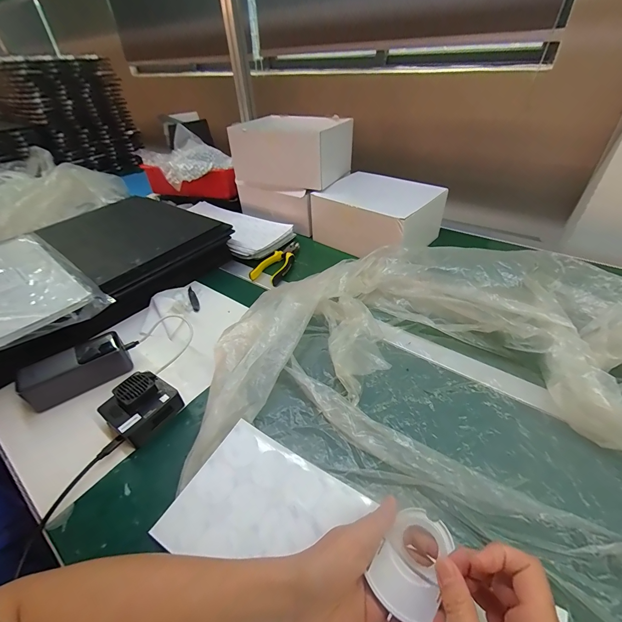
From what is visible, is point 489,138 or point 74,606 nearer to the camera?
point 74,606

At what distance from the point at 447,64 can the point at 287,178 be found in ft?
4.14

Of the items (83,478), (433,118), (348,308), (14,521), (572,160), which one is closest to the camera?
(83,478)

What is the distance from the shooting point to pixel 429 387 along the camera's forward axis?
0.44 metres

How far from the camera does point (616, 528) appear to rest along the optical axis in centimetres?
30.4

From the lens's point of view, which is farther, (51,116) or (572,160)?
(572,160)

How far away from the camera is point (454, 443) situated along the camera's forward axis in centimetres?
37.5

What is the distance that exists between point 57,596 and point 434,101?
1968 mm

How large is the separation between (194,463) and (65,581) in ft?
0.42

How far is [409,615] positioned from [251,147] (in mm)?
810

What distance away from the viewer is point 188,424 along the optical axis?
411 mm

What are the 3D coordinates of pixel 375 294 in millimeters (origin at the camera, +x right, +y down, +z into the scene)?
(117, -30, 564)

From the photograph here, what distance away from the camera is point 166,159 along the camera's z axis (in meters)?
0.90

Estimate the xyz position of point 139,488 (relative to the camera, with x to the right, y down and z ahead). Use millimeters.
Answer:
(-195, 202, 355)

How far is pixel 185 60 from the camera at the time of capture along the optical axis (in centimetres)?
208.3

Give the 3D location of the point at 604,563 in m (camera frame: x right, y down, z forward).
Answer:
(0.259, 0.223, 0.275)

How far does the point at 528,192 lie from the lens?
143.8 centimetres

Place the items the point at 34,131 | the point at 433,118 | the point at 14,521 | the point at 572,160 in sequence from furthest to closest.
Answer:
1. the point at 433,118
2. the point at 572,160
3. the point at 34,131
4. the point at 14,521

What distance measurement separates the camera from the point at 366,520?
0.27m

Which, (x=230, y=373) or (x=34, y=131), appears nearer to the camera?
(x=230, y=373)

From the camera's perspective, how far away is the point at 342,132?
718 mm

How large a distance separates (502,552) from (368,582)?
0.363 ft

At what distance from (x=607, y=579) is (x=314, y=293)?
17.13 inches
